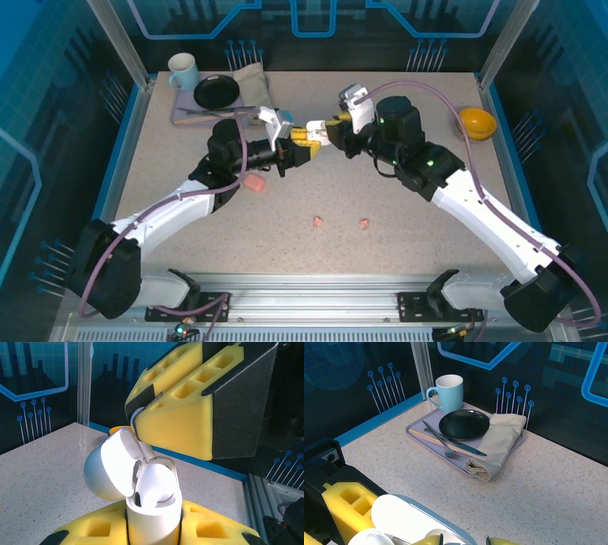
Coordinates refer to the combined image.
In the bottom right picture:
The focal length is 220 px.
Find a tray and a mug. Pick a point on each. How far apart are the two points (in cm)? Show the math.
Tray: at (413, 426), depth ~ 68.1 cm
Mug: at (450, 392), depth ~ 64.8 cm
Offset in the image plane ~ 15.2 cm
Depth offset = 68.1 - 64.8 = 3.3 cm
Distance = sqrt(offset in the image plane**2 + depth offset**2) = sqrt(15.2**2 + 3.3**2) = 15.6 cm
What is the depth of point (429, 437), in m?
0.64
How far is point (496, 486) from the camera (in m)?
0.51
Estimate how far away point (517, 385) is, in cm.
59.2
